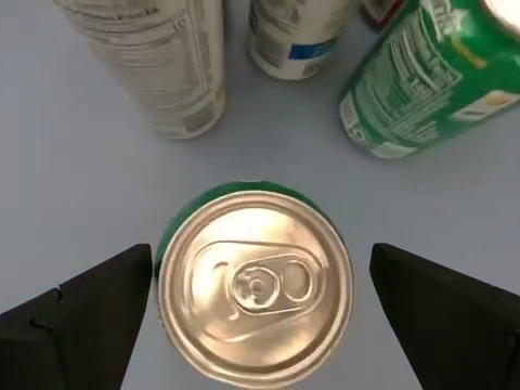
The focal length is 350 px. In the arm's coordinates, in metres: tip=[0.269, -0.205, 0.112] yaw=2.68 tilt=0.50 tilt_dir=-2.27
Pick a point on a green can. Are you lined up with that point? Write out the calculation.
Green can: pixel (468, 57)
Going straight down, the gripper lands at: (262, 259)
Error right in the picture ≈ 0.071 m
Error up in the picture ≈ 0.068 m
Picture right, in the arm's axes = (cos(yaw), sin(yaw)) = (cos(2.68), sin(2.68)) = (-0.895, 0.445)
Picture up, in the arm's axes = (-sin(yaw), cos(yaw)) = (-0.445, -0.895)
Move = error right · picture right + error up · picture up = 0.071 · (-0.895, 0.445) + 0.068 · (-0.445, -0.895) = (-0.094, -0.029) m
Target = tip + move = (0.269, -0.205) + (-0.094, -0.029) = (0.175, -0.234) m
Length of the move = √((-0.094)² + (-0.029)²) = 0.098 m
Lined up (within 0.02 m)? 0.098 ≥ 0.02, so no
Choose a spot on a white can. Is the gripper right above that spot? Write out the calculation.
White can: pixel (297, 26)
Going straight down, the gripper lands at: (262, 259)
Error right in the picture ≈ 0.028 m
Error up in the picture ≈ 0.109 m
Picture right, in the arm's axes = (cos(yaw), sin(yaw)) = (cos(2.68), sin(2.68)) = (-0.895, 0.445)
Picture up, in the arm's axes = (-sin(yaw), cos(yaw)) = (-0.445, -0.895)
Move = error right · picture right + error up · picture up = 0.028 · (-0.895, 0.445) + 0.109 · (-0.445, -0.895) = (-0.074, -0.085) m
Target = tip + move = (0.269, -0.205) + (-0.074, -0.085) = (0.195, -0.290) m
Length of the move = √((-0.074)² + (-0.085)²) = 0.113 m
Lined up (within 0.02 m)? 0.113 ≥ 0.02, so no
